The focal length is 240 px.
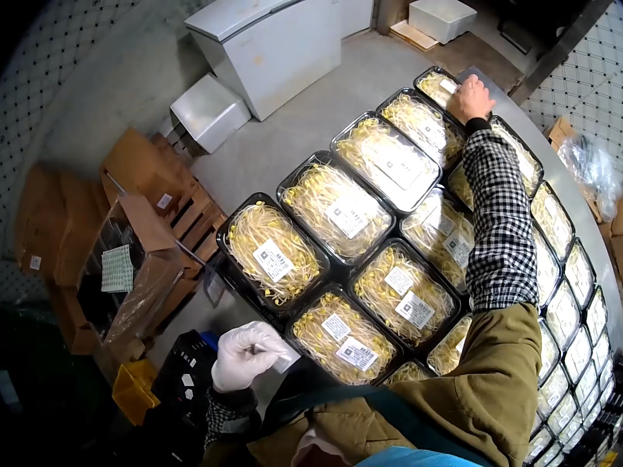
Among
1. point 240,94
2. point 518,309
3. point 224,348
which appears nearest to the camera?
point 518,309

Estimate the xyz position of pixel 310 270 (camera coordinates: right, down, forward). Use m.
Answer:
(-0.001, 0.059, 0.384)

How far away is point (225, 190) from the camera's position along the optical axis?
162.7cm

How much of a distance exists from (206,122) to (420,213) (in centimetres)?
160.4

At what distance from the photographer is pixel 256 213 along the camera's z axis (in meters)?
0.405

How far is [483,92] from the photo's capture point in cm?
32.8

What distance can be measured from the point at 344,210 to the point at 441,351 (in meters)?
0.296

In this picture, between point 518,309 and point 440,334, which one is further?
point 440,334

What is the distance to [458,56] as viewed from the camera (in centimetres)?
154.3

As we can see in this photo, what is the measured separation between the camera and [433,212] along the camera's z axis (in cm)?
37.5

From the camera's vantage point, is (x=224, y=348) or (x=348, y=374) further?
(x=348, y=374)

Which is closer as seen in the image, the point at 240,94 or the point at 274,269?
the point at 274,269

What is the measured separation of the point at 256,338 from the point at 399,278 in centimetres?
23.5

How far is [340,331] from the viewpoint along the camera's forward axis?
1.181 ft

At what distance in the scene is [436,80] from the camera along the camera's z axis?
15.86 inches

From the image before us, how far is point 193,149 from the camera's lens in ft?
5.500

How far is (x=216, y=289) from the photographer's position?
1.294 metres

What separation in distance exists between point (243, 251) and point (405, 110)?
402 millimetres

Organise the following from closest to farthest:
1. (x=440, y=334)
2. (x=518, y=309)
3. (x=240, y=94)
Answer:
1. (x=518, y=309)
2. (x=440, y=334)
3. (x=240, y=94)

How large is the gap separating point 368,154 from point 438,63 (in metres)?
2.141

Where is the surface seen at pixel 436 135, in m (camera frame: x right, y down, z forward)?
(0.232, -0.189, 0.384)

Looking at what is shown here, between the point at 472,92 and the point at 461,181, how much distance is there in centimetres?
18.5

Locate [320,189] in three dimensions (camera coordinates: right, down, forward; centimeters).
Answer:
(1.5, -7.1, 38.9)
